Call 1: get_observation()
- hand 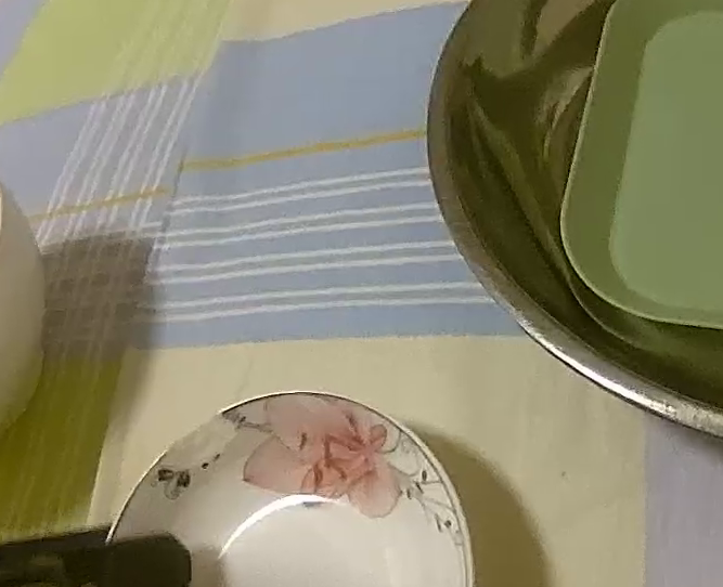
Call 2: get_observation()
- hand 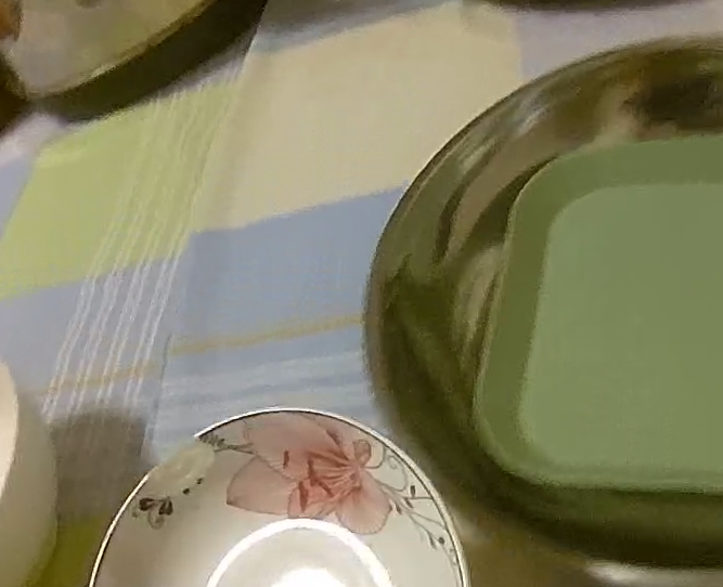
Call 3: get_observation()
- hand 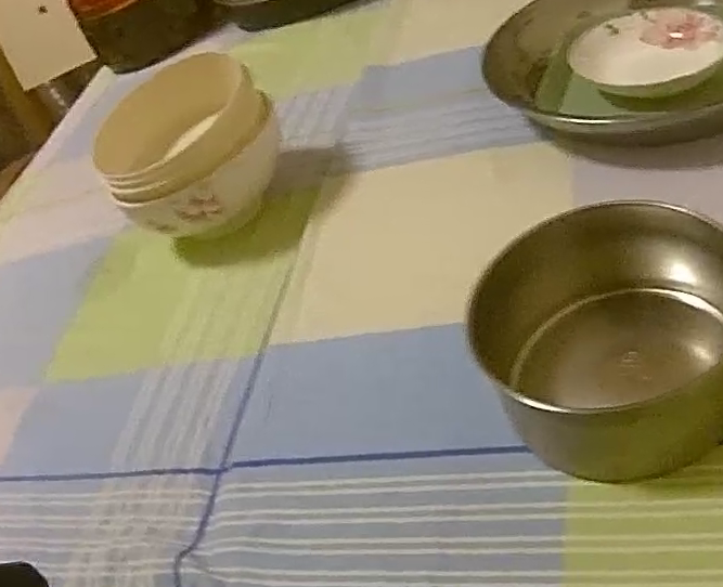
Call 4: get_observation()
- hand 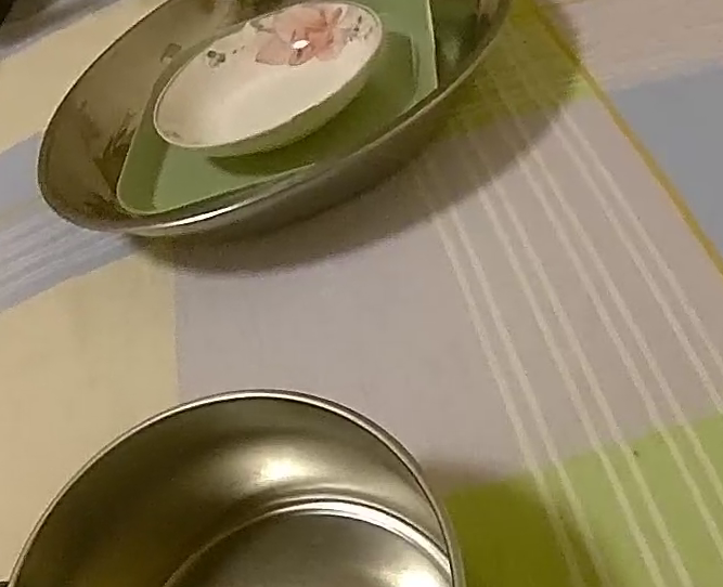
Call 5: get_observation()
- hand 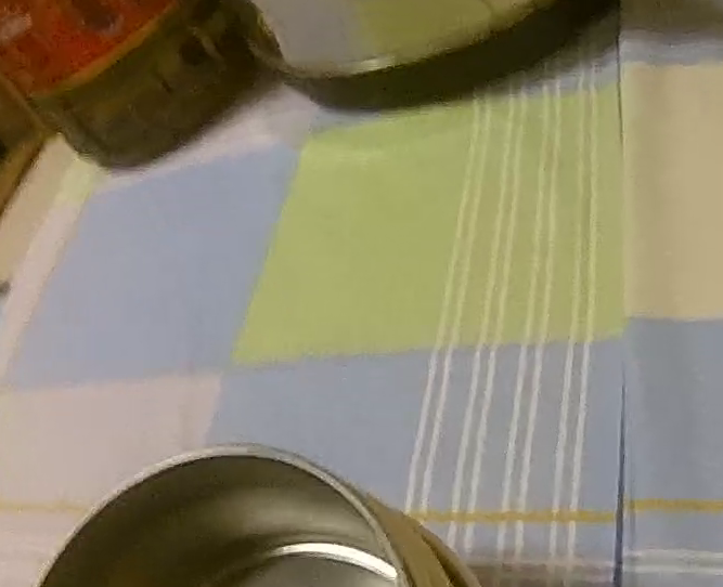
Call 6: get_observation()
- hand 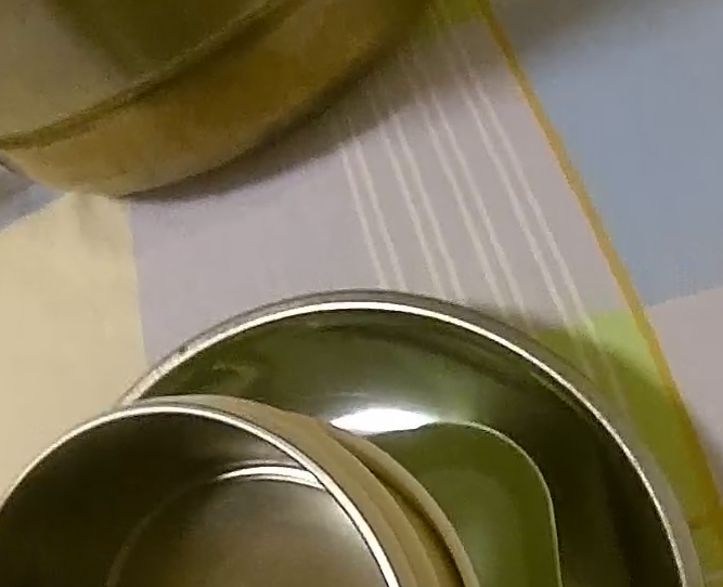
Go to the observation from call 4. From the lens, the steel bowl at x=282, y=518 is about 18.1 cm away.
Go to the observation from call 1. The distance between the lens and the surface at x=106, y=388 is 26.8 cm.
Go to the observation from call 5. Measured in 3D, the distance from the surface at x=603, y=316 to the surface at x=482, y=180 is 10.2 cm.
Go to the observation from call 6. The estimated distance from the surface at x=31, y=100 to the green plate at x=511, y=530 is 21.4 cm.
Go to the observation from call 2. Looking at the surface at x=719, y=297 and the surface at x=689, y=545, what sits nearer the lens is the surface at x=689, y=545.
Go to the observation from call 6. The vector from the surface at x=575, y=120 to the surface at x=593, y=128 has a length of 0.8 cm.
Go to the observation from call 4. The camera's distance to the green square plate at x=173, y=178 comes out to 34.7 cm.
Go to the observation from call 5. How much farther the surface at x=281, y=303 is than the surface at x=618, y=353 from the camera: 9.8 cm.
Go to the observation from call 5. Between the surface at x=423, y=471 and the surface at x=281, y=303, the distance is 12.3 cm.
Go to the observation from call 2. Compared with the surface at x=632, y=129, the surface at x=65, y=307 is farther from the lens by 13.0 cm.
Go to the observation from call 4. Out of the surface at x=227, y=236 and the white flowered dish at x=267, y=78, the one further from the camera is the white flowered dish at x=267, y=78.
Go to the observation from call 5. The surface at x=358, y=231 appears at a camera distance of 38.6 cm.
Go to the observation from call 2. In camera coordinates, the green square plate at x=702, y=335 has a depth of 24.8 cm.
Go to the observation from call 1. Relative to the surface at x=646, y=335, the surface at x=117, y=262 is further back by 11.4 cm.
